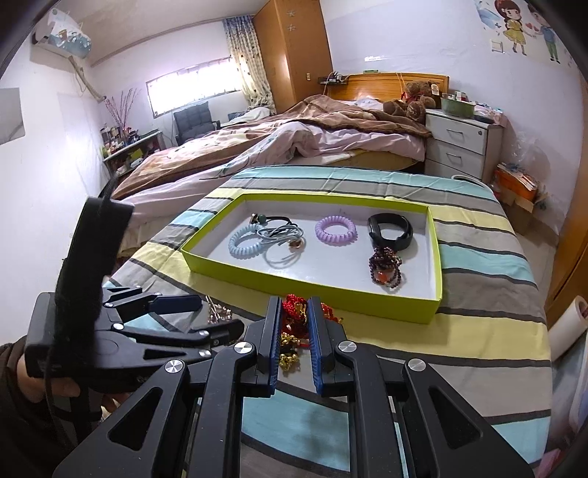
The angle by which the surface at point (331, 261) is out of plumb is 89 deg.
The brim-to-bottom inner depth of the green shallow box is 3.1 cm.
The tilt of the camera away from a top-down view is 53 deg.
